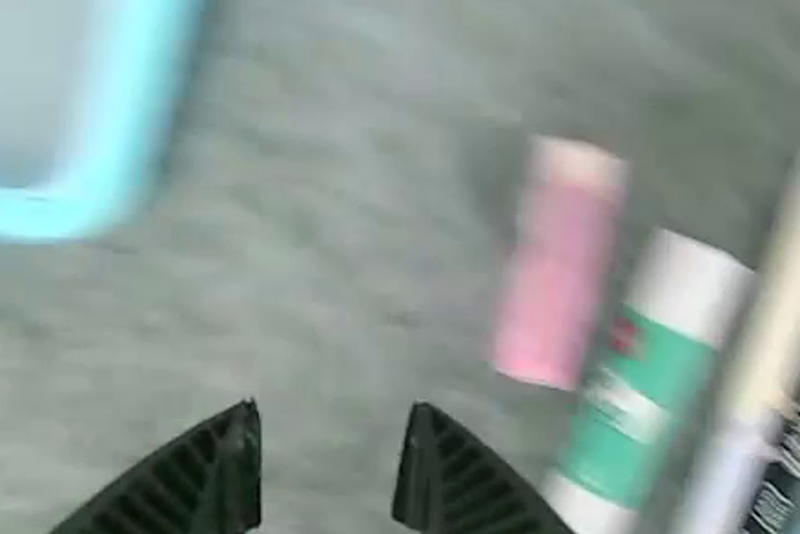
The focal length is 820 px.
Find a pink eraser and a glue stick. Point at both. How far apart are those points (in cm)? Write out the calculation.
Pink eraser: at (558, 259), depth ≈ 20.3 cm
Glue stick: at (646, 385), depth ≈ 21.1 cm
Offset across the image ≈ 4.0 cm
Depth offset = 21.1 - 20.3 = 0.8 cm
Straight-line distance = √(offset across the image² + depth offset²) = √(4.0² + 0.8²) = 4.1 cm
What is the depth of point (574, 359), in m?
0.225
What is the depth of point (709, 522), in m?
0.239
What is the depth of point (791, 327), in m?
0.222
